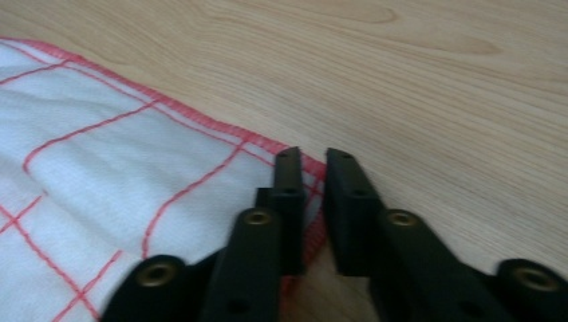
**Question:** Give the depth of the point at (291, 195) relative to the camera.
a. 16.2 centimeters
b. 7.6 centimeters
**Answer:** b.

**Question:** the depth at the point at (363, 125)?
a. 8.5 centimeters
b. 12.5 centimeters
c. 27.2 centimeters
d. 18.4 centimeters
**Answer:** b.

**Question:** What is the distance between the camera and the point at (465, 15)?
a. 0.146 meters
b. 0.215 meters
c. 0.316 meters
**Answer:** a.

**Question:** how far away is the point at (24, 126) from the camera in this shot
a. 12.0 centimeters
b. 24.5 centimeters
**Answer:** a.

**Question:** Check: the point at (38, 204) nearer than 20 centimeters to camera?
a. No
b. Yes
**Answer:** b.

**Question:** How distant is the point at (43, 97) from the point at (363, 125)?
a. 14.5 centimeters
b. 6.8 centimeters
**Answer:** a.

